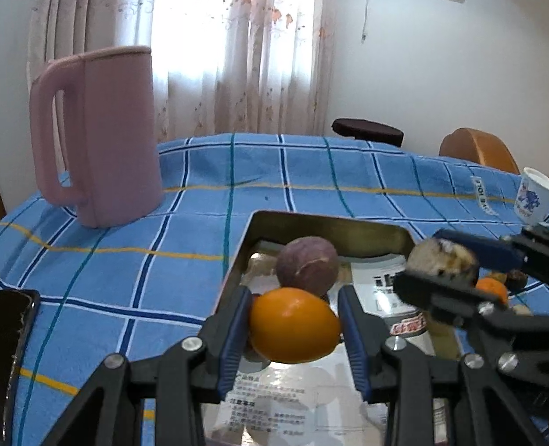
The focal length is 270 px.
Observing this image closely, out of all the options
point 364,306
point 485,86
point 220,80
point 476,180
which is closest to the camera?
point 364,306

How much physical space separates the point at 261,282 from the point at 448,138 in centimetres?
211.0

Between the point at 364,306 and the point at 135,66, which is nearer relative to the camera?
the point at 364,306

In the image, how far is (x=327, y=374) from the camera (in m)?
0.155

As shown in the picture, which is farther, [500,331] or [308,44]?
[308,44]

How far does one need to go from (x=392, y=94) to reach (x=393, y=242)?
2496 millimetres

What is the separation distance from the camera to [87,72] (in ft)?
0.659

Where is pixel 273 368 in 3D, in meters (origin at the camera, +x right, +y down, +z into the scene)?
(-0.002, 0.096, 0.158)

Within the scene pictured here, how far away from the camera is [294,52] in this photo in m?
1.776

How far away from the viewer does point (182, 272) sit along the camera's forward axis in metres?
0.232

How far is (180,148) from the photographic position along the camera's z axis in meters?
0.416

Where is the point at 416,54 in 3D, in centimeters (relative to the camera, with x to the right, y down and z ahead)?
(128.4, -158.2, 186.5)

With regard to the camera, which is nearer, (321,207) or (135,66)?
(135,66)

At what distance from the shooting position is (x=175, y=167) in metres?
0.408

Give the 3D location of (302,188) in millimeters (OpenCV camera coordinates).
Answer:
(41, -50, 389)

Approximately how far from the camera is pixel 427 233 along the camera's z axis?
1.022 ft

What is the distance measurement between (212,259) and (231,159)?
0.203 m

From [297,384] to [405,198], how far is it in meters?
0.342

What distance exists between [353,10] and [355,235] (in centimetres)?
273.0

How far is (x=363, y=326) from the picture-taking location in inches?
3.36

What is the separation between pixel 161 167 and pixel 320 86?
2.208m

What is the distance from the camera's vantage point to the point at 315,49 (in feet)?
6.198

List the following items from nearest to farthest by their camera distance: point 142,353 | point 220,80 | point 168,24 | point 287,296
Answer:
point 287,296
point 142,353
point 168,24
point 220,80
